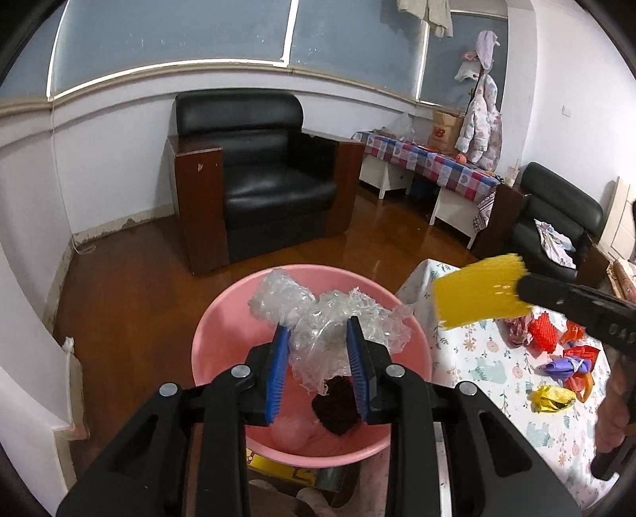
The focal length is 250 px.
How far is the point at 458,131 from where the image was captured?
1486mm

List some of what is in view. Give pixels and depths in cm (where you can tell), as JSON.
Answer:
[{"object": "white wall", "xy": [116, 158]}, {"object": "black leather armchair", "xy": [263, 166], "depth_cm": 122.9}, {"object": "wooden floor", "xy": [136, 277], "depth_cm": 90.5}, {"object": "checked cloth", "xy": [433, 162], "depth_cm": 149.0}]

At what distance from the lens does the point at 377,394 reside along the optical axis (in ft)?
0.23

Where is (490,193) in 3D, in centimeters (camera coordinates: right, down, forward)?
(108.3, -43.5, 122.2)

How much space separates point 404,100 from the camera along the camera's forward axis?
1.97m

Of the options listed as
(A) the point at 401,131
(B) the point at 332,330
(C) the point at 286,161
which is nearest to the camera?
(B) the point at 332,330

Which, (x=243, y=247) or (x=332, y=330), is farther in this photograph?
(x=243, y=247)

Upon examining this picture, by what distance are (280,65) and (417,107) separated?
63.91 inches

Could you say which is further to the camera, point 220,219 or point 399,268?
point 399,268

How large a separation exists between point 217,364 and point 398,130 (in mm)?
2112

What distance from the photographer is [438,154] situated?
1.52 meters

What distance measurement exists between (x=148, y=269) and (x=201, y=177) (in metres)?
0.56

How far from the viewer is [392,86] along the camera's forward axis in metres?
1.81

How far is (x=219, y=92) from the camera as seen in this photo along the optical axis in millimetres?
1073

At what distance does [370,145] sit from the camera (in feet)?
6.15

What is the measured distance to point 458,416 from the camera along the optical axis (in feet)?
0.18

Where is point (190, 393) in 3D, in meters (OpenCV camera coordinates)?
(-0.045, 0.046, 0.069)

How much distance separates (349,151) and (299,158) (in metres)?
0.34
